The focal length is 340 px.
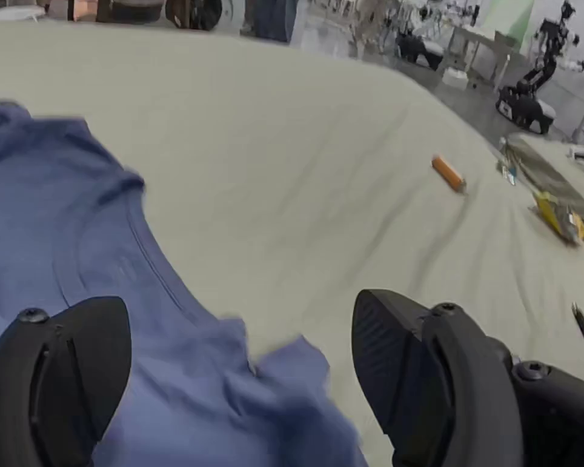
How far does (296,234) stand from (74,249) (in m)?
0.210

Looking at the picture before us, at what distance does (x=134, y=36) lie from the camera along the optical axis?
71.9 cm

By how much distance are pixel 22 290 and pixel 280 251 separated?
0.227m

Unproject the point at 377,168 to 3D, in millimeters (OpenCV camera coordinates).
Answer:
(126, -91, 489)

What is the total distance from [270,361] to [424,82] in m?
4.039

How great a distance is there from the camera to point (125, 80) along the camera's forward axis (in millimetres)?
501

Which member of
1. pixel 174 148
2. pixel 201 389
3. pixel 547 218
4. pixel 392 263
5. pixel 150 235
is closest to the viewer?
pixel 201 389

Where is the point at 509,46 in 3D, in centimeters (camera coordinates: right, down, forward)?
(315.6, -233.1, 372.9)

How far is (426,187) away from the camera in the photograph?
1.588 feet

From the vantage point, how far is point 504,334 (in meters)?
0.309

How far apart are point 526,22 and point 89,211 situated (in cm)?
547.2

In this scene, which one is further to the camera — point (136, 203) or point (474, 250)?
point (474, 250)

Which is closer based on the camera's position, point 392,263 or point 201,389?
point 201,389

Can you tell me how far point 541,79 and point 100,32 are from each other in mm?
4306

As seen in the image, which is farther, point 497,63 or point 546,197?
point 497,63

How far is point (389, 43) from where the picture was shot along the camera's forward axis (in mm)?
4739

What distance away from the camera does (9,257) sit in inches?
8.93

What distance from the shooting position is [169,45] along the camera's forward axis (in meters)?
0.703

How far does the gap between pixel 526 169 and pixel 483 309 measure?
1253 millimetres

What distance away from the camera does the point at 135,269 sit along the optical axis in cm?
26.6

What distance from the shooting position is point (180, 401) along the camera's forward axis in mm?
205

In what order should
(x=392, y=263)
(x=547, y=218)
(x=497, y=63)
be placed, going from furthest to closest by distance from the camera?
1. (x=497, y=63)
2. (x=547, y=218)
3. (x=392, y=263)

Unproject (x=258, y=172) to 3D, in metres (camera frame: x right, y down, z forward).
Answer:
(-0.040, -0.073, 0.408)
